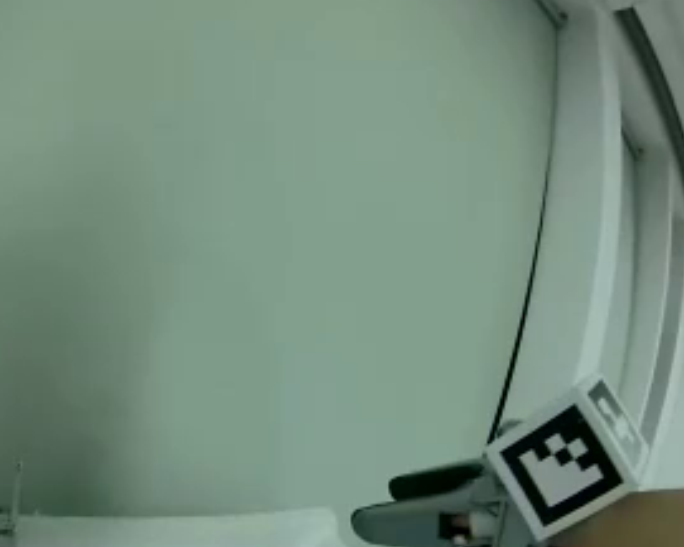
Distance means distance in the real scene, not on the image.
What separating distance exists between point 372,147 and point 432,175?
17.1cm

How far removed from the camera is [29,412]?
35.9 cm

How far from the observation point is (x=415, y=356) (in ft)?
2.610

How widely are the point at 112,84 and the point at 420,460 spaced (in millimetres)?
923

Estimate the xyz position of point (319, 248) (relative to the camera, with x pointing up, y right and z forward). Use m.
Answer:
(0.042, -0.037, 0.647)

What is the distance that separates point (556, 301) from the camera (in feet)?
3.700

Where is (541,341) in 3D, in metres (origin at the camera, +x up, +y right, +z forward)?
(-0.178, 0.605, 1.114)

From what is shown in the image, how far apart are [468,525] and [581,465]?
0.086 metres

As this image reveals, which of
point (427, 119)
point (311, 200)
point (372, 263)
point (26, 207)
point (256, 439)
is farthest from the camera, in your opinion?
point (427, 119)

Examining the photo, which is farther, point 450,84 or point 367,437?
point 450,84

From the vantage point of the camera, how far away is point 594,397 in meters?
0.193

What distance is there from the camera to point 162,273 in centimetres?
48.6

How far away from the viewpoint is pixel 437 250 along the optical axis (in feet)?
2.757

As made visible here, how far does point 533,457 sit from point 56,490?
1.823ft

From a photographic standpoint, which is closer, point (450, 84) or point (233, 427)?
point (233, 427)

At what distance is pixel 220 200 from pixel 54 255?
241 mm

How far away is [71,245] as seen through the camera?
41.5 centimetres

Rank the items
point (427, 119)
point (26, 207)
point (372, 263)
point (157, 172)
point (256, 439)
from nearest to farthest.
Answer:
point (26, 207), point (157, 172), point (256, 439), point (372, 263), point (427, 119)

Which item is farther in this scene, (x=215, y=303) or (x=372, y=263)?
(x=372, y=263)

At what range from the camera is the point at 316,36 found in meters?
0.669

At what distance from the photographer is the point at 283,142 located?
0.615m

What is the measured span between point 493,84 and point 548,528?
1104 millimetres

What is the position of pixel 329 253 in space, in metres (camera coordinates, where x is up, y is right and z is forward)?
(0.035, -0.021, 0.661)
